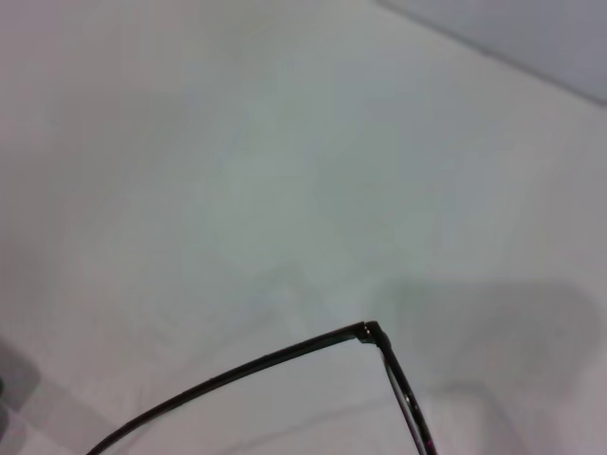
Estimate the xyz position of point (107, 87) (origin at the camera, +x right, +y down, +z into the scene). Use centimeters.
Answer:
(-12.2, -8.6, 35.1)

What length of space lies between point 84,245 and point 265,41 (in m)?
0.168

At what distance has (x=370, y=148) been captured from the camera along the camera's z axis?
32.8 cm

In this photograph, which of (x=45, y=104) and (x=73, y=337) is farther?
(x=45, y=104)

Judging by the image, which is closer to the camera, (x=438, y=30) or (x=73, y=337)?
(x=73, y=337)

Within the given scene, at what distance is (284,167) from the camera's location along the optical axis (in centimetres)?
32.3

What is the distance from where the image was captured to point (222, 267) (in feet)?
0.971

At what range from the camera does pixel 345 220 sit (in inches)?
12.12

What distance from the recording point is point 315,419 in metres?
0.261

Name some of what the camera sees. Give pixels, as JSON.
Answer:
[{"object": "glasses", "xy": [371, 332]}]

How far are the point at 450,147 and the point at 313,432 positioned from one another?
6.81 inches

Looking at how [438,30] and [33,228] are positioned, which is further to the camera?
[438,30]

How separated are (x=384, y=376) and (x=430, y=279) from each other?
56 millimetres

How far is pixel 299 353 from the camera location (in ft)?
0.901

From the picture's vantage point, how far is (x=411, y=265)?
296 mm

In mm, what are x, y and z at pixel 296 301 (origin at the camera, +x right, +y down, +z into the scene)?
(-7, 36, 287)

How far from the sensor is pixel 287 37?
366 mm

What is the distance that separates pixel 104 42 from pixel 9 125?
0.079 meters
